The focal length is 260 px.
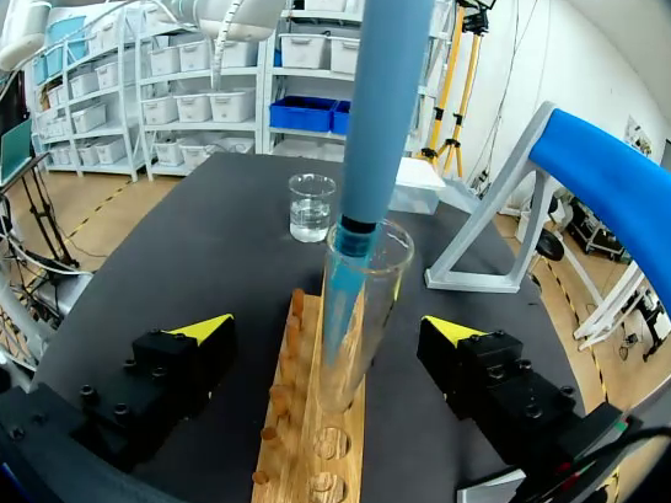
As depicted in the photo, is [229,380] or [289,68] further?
[289,68]

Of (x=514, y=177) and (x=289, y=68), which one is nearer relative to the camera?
(x=514, y=177)

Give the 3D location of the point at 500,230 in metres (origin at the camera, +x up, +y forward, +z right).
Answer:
(0.157, 2.012, 1.505)

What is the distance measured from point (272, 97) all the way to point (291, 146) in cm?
43.9

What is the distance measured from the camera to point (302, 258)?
352 millimetres

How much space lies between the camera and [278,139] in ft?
6.379

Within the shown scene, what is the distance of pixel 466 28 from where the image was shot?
116.6 centimetres

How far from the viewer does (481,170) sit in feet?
7.225

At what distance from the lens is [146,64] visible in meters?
1.431

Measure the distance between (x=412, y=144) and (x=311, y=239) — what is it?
1.595 m

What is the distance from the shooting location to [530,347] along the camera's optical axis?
10.17 inches

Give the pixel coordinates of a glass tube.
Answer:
[388,279]

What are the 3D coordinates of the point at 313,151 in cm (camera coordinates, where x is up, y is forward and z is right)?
(76.2, 188.6, -16.4)

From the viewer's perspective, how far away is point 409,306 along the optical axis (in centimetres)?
30.7

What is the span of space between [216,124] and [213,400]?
1.912 meters

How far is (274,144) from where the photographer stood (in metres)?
1.893

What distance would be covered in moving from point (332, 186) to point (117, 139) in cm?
295.8

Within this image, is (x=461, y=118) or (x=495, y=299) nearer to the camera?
(x=495, y=299)
